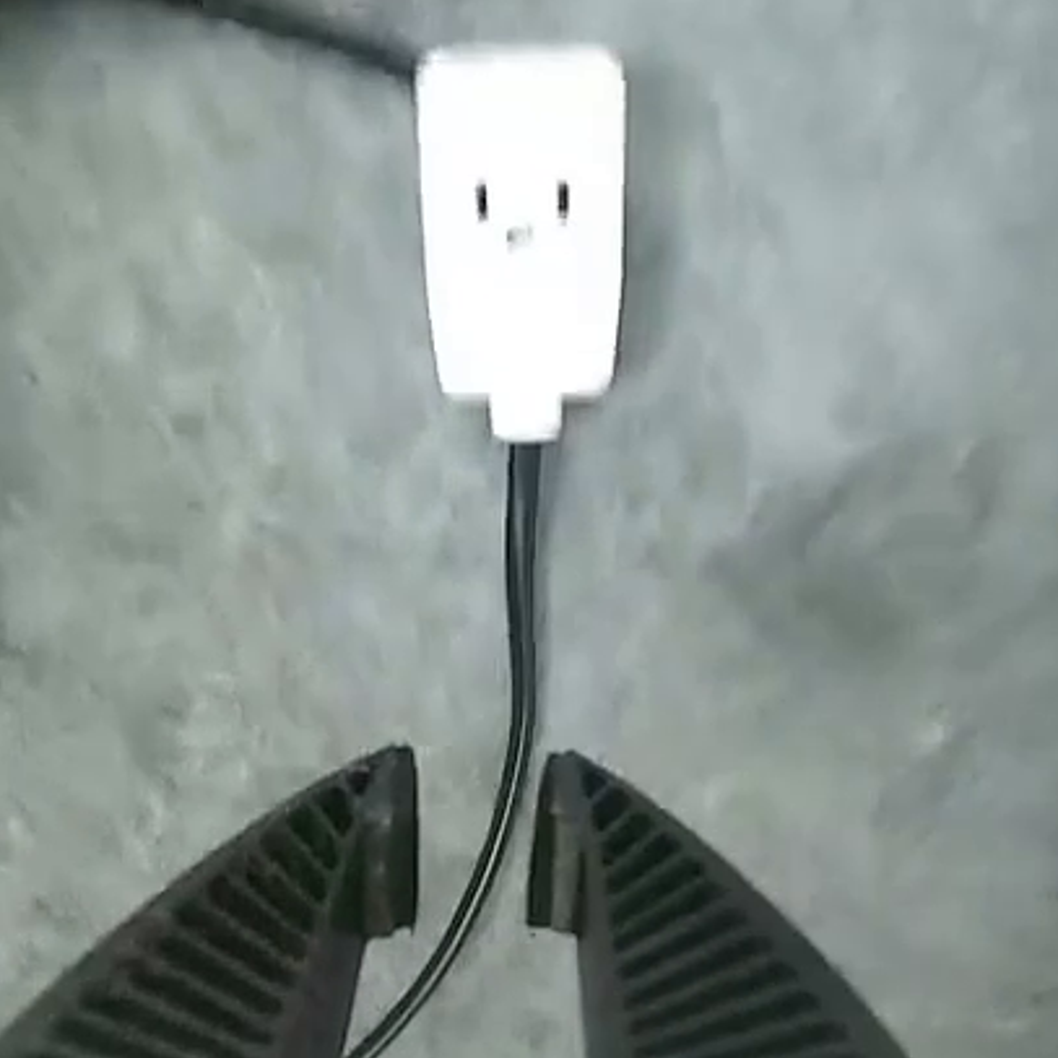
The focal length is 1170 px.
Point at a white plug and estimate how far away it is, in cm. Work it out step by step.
Pixel: (521, 120)
Edges: (521, 48), (521, 440)
Apparent size = 440 - 48 = 392 px
True size ~ 6.0 cm
Distance = focal length * true size / apparent size = 1170 * 6.0 / 392 = 17.9 cm
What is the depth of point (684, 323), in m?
0.201
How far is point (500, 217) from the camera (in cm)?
17.9
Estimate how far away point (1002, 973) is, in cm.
23.2
